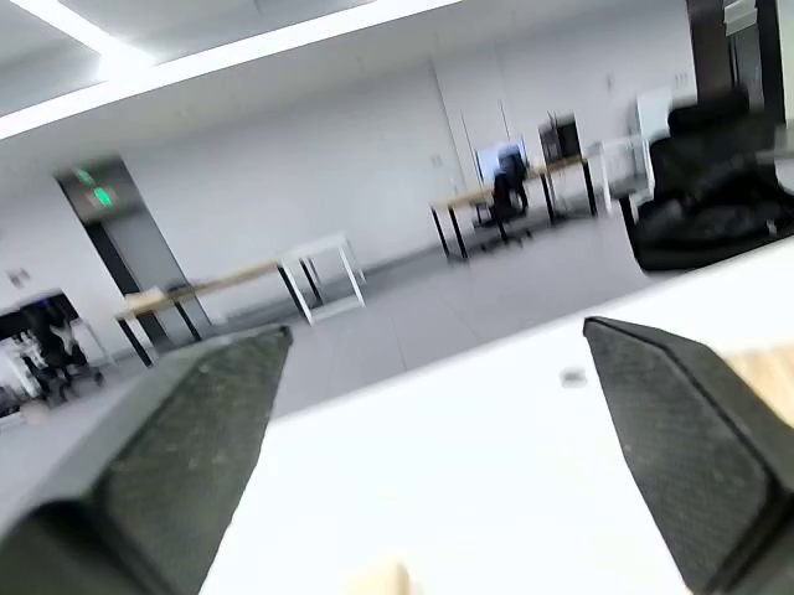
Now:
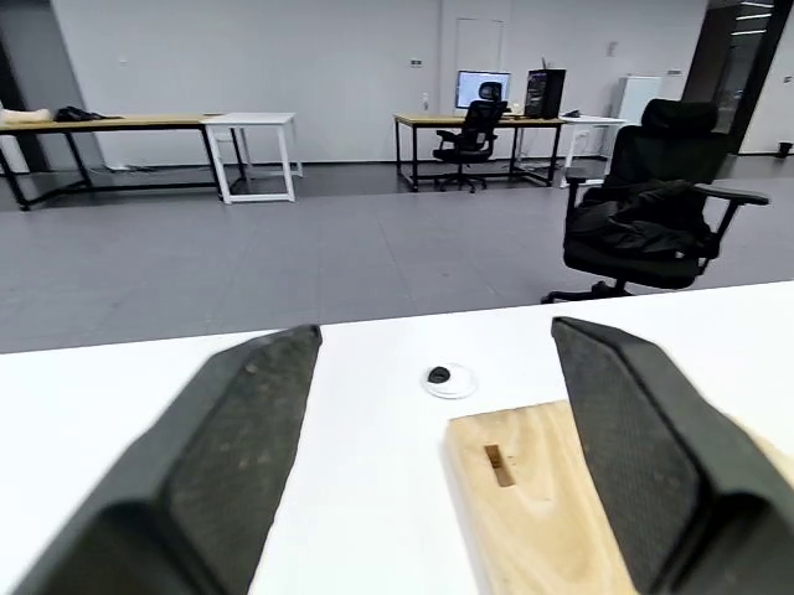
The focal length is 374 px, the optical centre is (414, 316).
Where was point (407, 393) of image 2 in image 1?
[544, 408]
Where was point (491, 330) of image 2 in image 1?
hidden
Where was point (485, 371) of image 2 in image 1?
hidden
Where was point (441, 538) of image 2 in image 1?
hidden
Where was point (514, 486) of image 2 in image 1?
hidden
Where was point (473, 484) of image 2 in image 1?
hidden
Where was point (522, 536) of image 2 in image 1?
hidden
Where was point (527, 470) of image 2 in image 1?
hidden
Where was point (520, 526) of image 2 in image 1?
hidden
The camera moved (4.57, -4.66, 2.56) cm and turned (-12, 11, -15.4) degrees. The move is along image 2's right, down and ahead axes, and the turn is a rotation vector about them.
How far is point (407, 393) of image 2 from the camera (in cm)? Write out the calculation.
Match in image 1: (544, 408)
Lens distortion: small
Corrected for the turn = (544, 408) rotated by (12, -11, 15.4) degrees = (449, 346)
Disparity in y = 346 − 393 = -47 px
Pixels from centre = 346 − 316 = 30 px
Depth = (focal length × move down − pixels from centre × move ahead) / disparity = (374 × (-4.66) − 30 × 2.56) / (-47) = (-1742.84 − 76.8) / (-47) = -1819.64 / (-47) = 38.7 cm
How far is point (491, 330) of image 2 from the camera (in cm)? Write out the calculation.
Match in image 1: hidden, so can't triangulate
Depth ≈ 48.7 cm
